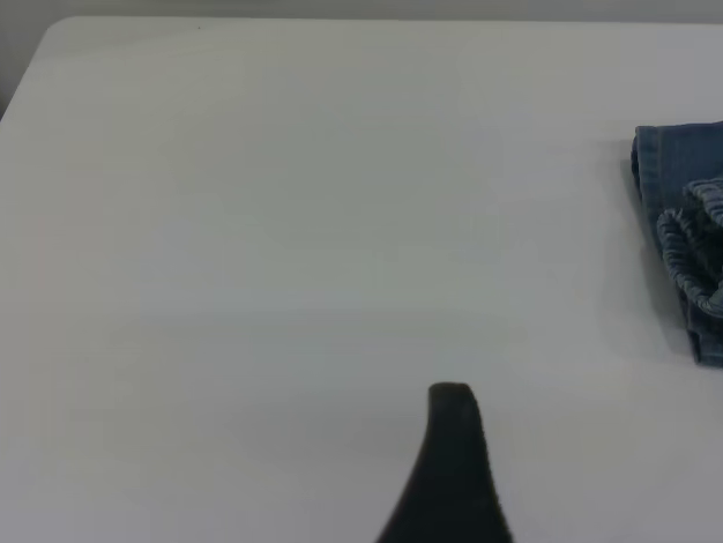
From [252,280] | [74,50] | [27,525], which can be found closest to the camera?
[27,525]

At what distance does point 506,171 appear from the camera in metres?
0.584

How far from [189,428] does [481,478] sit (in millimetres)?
381

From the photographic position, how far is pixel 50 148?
0.602 meters

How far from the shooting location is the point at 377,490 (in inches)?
16.68

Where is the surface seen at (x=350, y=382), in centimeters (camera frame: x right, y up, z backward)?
(-0.7, -7.4, -46.7)

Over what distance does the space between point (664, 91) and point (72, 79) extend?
53.7 centimetres

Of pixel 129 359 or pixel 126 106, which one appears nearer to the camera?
pixel 129 359

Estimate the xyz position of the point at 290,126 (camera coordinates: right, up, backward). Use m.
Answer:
(-0.062, 0.126, -0.619)

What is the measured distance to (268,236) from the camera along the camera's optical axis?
1.787 ft

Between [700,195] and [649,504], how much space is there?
0.678ft

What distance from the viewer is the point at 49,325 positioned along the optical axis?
495mm

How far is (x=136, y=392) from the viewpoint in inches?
18.27

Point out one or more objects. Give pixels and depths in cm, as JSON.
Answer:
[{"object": "pants", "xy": [685, 224], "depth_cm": 49.3}]

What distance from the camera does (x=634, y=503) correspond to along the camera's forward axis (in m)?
0.420

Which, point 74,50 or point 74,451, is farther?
point 74,50

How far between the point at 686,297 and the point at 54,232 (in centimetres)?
46.5

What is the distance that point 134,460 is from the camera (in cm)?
43.6
